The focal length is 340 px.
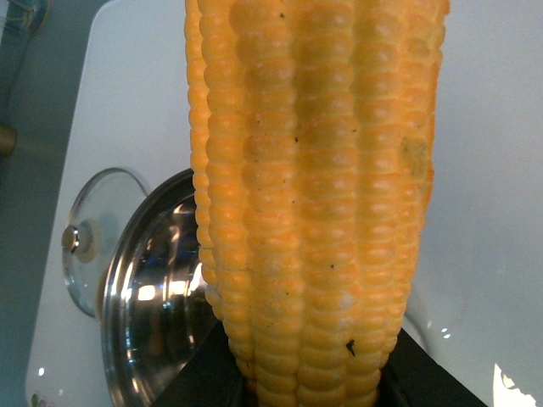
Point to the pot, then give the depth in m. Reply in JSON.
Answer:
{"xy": [119, 289], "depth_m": 0.308}

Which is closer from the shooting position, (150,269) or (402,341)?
(402,341)

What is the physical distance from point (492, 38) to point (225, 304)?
14.05 inches

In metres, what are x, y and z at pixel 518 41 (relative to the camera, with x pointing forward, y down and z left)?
(0.290, -0.143, -0.214)

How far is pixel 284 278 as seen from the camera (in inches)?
2.38

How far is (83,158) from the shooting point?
59.9 cm

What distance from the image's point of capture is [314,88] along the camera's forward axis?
57 millimetres

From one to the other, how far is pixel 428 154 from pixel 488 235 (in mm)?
265

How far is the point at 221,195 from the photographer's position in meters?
0.064

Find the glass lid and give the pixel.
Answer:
(94, 237)

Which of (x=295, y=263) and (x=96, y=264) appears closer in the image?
(x=295, y=263)

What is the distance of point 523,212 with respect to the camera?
26.9 centimetres

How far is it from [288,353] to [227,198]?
3.1 centimetres

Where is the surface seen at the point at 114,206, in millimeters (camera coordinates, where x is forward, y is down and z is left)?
(523, -2, 244)

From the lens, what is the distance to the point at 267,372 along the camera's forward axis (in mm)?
64

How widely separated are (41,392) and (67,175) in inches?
15.03

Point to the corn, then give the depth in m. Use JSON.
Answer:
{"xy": [314, 186], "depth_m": 0.058}

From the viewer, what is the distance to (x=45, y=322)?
0.602 m

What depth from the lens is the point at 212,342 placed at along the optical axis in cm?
6.7

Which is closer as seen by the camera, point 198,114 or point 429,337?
point 198,114
